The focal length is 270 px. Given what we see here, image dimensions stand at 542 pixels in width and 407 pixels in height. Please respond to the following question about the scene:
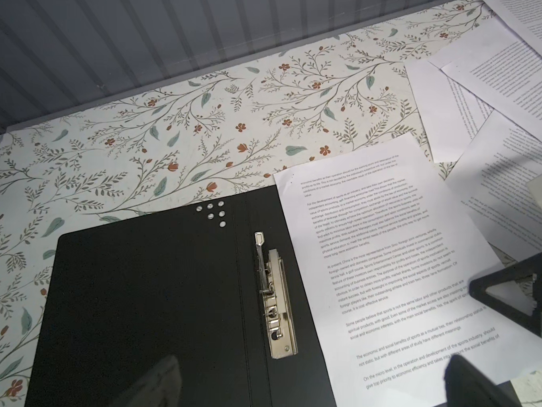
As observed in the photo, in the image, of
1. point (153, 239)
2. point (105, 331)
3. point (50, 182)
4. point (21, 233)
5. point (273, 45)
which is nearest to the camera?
point (105, 331)

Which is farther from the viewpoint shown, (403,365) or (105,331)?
(105,331)

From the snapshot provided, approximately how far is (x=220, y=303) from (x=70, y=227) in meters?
0.249

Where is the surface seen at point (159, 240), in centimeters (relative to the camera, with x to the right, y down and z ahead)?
(-14.2, 4.7, 37.6)

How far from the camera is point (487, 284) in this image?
233 mm

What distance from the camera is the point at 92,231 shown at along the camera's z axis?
1.324ft

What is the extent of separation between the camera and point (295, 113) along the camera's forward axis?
0.443 m

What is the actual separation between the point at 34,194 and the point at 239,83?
35.0 centimetres

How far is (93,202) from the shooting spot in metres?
0.431

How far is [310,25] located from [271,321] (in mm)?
524

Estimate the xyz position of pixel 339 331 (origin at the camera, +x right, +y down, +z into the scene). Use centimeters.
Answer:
(7.5, 12.9, 27.6)

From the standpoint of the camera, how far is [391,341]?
10.27 inches

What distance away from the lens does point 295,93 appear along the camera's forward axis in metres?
0.464

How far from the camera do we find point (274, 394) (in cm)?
26.3

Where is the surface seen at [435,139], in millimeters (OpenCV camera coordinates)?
(243, -88, 367)

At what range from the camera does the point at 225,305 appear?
1.038 ft

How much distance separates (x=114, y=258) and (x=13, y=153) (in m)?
0.290

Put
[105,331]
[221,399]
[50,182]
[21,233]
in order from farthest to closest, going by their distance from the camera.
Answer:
[50,182]
[21,233]
[105,331]
[221,399]

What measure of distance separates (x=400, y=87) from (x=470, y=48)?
15.7cm

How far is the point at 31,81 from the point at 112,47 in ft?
0.487

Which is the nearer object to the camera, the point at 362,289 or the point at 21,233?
the point at 362,289

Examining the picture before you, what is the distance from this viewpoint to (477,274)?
0.896 feet

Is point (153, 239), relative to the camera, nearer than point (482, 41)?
Yes
